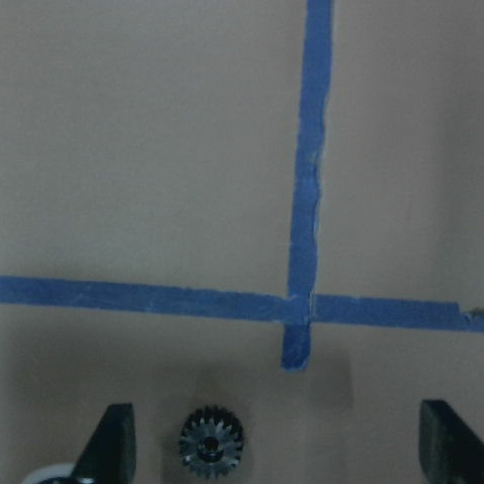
Measured at the fingertips, my distance to the small dark bearing gear located at x=211, y=443 is 2.4 cm.
